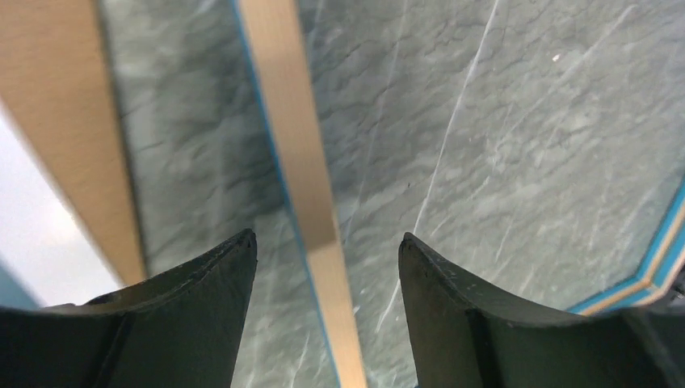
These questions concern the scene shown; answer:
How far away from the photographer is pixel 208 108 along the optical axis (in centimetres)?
12.1

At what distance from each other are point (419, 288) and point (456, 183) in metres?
0.09

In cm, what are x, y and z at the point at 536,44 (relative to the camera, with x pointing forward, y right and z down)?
(16.0, 9.1, -7.1)

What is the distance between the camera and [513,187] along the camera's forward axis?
20.6 centimetres

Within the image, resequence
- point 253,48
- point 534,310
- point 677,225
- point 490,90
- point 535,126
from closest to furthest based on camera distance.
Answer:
1. point 534,310
2. point 253,48
3. point 490,90
4. point 535,126
5. point 677,225

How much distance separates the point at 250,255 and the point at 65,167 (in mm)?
67

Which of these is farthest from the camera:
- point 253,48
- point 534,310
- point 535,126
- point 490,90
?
point 535,126

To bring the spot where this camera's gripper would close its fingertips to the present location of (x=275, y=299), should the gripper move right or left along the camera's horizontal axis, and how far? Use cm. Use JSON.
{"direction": "left", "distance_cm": 2.8}

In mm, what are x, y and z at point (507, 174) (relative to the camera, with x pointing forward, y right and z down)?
(199, 95, -13)

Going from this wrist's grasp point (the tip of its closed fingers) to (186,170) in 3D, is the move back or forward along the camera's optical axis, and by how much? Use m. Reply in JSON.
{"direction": "back", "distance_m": 0.020}

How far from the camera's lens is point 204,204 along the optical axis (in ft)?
0.46

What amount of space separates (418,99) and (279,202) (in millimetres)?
75

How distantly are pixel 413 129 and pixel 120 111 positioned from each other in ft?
0.38

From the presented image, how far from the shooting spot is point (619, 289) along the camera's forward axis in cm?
34.8

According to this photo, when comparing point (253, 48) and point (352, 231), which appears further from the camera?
point (352, 231)

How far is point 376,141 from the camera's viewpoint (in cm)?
15.4

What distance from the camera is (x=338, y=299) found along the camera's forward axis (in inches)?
7.78

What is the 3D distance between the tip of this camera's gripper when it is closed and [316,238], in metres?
0.02

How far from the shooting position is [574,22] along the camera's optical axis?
16.2cm

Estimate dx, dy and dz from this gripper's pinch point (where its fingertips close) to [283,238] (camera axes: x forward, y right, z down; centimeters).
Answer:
(1.3, -2.1, 0.2)

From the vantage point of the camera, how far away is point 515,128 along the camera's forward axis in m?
0.18

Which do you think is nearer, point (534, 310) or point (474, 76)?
point (534, 310)

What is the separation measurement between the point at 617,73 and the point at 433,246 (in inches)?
5.49

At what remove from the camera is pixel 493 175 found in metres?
0.19

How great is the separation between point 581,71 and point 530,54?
0.134ft

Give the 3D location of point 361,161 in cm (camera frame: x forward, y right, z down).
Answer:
(15.7, 0.9, -1.6)

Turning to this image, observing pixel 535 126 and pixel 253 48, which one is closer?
pixel 253 48
